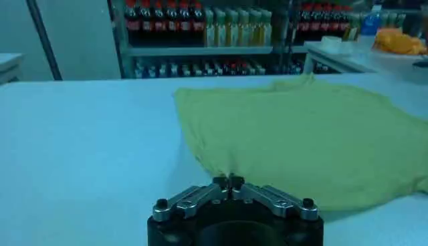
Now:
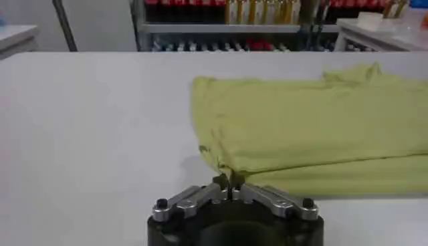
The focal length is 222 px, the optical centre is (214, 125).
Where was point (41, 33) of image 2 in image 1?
[25, 59]
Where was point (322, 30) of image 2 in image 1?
[292, 51]
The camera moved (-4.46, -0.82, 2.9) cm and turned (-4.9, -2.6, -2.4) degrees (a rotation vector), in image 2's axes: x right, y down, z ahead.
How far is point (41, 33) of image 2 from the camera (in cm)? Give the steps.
In image 1: (25, 59)
Lens distortion: small
Without the rotation = (25, 59) rotated by (4.9, 2.6, 2.4) degrees = (40, 33)
Parallax in x = 40 - 41 = -1 px, too small to triangulate
Depth ≈ 164.9 cm
